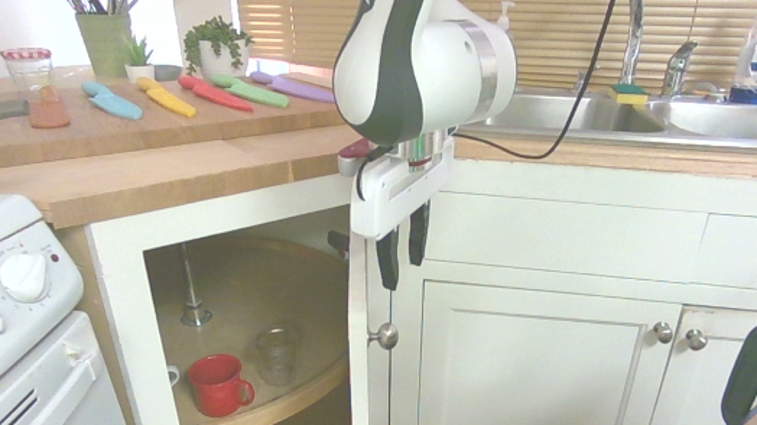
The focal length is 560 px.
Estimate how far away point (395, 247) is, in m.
0.679
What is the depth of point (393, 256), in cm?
68.2
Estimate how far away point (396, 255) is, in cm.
68.8
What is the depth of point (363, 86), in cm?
46.2
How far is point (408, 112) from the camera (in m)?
0.464
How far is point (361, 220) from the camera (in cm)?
60.7
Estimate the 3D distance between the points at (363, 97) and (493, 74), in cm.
12.6
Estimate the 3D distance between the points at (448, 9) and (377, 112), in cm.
13.9
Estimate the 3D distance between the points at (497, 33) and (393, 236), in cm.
25.2
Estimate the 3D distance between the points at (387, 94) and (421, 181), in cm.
22.8
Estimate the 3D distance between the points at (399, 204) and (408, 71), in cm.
21.1
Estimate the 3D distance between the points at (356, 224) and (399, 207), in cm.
6.1
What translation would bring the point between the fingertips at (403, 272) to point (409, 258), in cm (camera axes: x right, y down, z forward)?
0.8, -2.0, 2.4
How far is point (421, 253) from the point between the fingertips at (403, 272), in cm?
3.6
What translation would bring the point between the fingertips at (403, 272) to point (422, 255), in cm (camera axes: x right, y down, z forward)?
2.5, -2.3, 1.2
